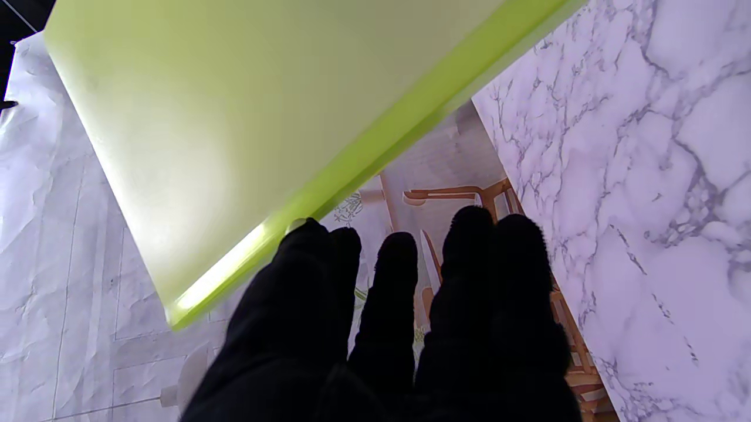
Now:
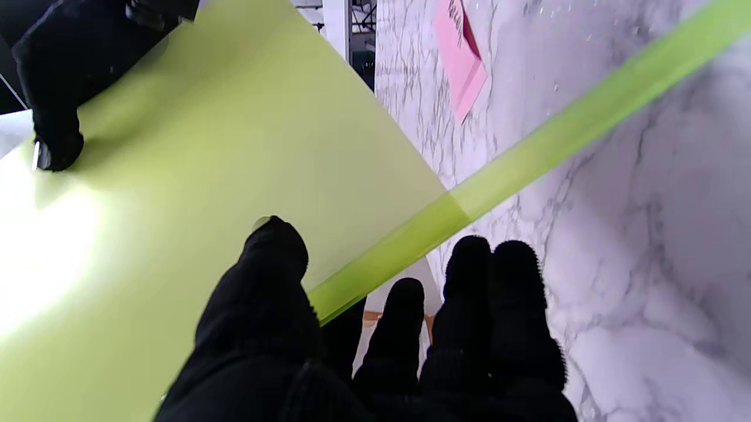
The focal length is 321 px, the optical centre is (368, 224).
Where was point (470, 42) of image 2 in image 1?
out of view
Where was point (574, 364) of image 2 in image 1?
[683, 147]
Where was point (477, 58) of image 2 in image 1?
out of view
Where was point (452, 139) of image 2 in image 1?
out of view
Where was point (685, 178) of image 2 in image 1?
out of view
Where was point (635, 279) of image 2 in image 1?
out of view
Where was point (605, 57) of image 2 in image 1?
out of view
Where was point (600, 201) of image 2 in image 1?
out of view
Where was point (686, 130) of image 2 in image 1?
out of view
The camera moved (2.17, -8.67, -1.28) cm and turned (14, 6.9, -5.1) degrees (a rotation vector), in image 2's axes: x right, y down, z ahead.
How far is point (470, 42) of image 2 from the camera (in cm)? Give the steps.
In image 1: out of view, so can't triangulate
Depth by eye ~ 34.3 cm
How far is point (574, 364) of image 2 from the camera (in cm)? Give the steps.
In image 1: (683, 147)
Lens distortion: small
Corrected for the turn = (683, 147) rotated by (-14, -6.9, 5.1) degrees = (612, 254)
Disparity in y = 254 - 364 = -110 px
Pixels from centre = 254 - 224 = 30 px
Depth = (focal length * move down - pixels from centre * move ahead) / disparity = (321 * (-8.67) - 30 * (-1.28)) / (-110) = (-2783.07 - (-38.4)) / (-110) = -2744.67 / (-110) = 25.0 cm
